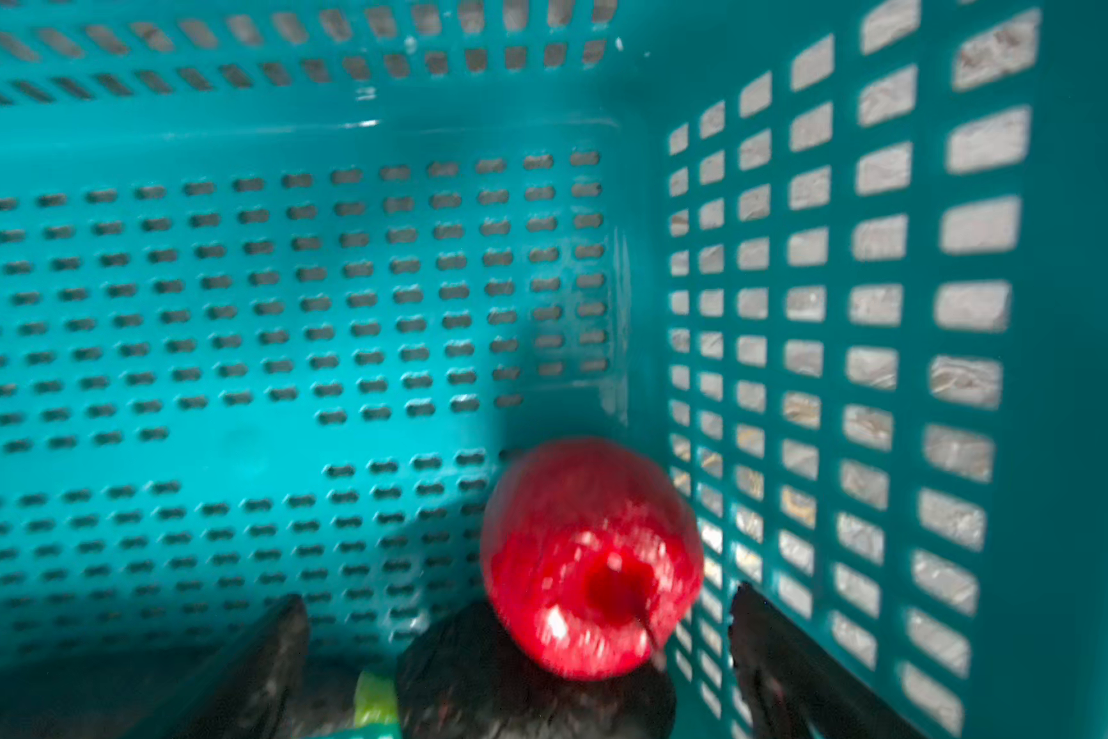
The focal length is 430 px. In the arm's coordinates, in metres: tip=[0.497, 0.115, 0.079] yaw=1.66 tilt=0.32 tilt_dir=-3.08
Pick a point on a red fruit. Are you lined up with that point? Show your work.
Red fruit: at (589, 558)
Going straight down, the gripper lands at: (516, 578)
Offset right in the image ~ 0.018 m
Offset up in the image ~ 0.005 m
Image right, in the arm's axes = (cos(yaw), sin(yaw)) = (cos(1.66), sin(1.66)) = (-0.089, 0.996)
Image up, in the arm's axes = (-sin(yaw), cos(yaw)) = (-0.996, -0.089)
Move = offset right * image right + offset up * image up = 0.018 * (-0.089, 0.996) + 0.005 * (-0.996, -0.089) = (-0.007, 0.017) m
New position = tip + move = (0.497, 0.115) + (-0.007, 0.017) = (0.490, 0.132) m
Length of the move = sqrt((-0.007)**2 + 0.017**2) = 0.018 m
Lined up (within 0.02 m)? 0.018 < 0.02, so yes
